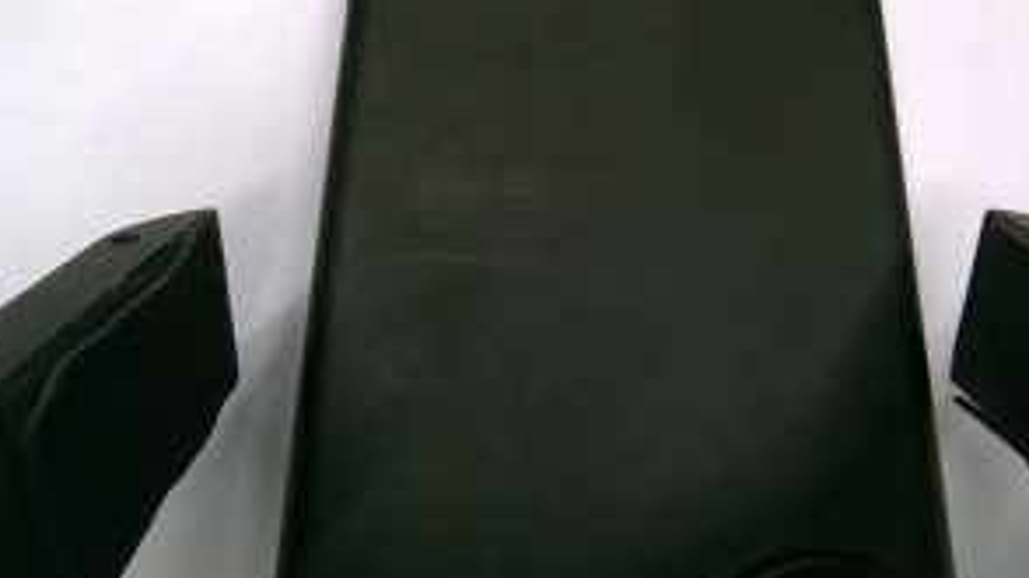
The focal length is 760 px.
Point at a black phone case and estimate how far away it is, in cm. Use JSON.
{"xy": [614, 453], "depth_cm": 9.1}
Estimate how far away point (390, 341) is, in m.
0.094
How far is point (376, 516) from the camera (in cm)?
8.8
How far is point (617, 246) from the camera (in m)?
0.098
